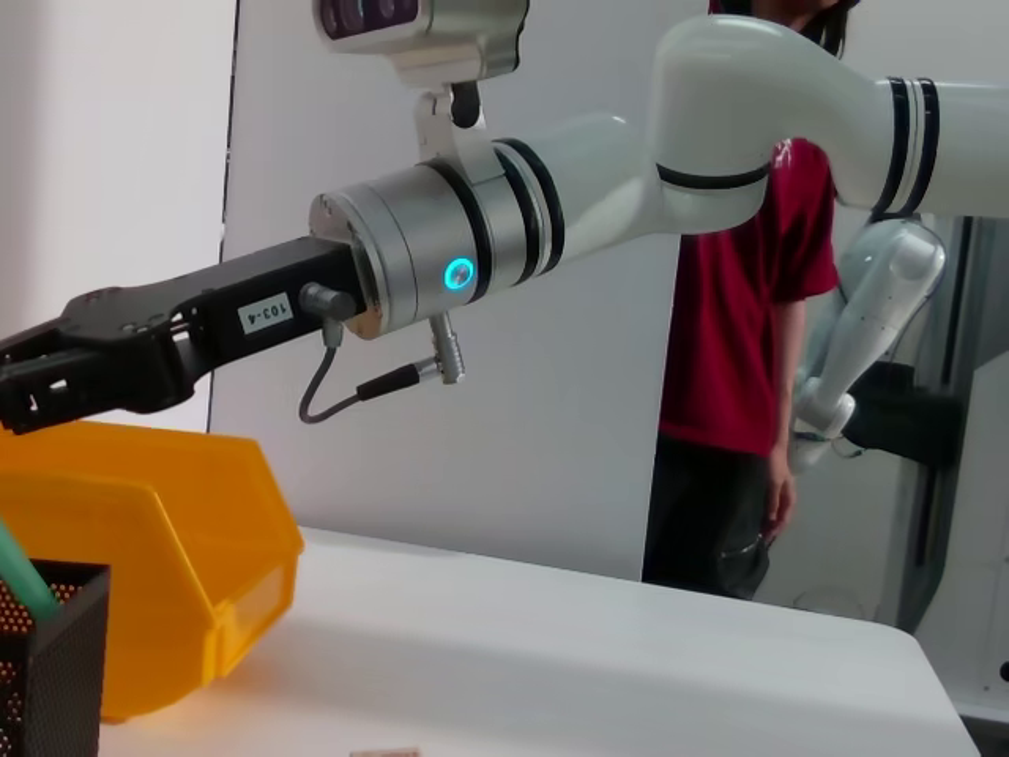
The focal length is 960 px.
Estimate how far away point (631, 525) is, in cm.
83.7
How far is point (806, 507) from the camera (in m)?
2.236
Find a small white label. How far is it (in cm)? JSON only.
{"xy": [267, 311], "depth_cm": 38.0}
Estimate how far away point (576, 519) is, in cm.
84.2
